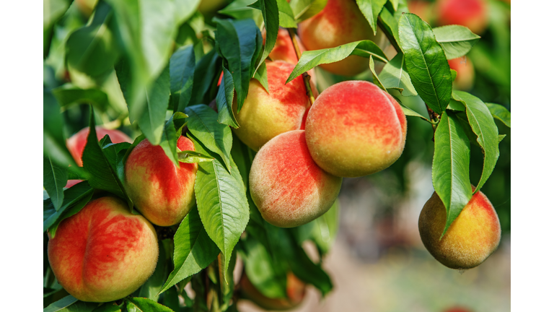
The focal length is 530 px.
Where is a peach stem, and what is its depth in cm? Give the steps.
Location: (305, 74)
Edges: (290, 28), (313, 104)
Size in the image = √((313 - 290)² + (104 - 28)²) = 79 px
Real size ≈ 6.0 cm
Distance = focal length × real size / size in the image = 530 × 6.0 / 79 = 40.3 cm
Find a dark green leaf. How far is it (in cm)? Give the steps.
Location: (221, 202)
Edges: (195, 139), (226, 273)
Size in the image = √((226 - 195)² + (273 - 139)²) = 138 px
Real size ≈ 9.2 cm
Distance = focal length × real size / size in the image = 530 × 9.2 / 138 = 35.3 cm
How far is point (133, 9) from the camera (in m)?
0.233
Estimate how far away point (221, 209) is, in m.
0.352
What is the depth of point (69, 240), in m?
0.359
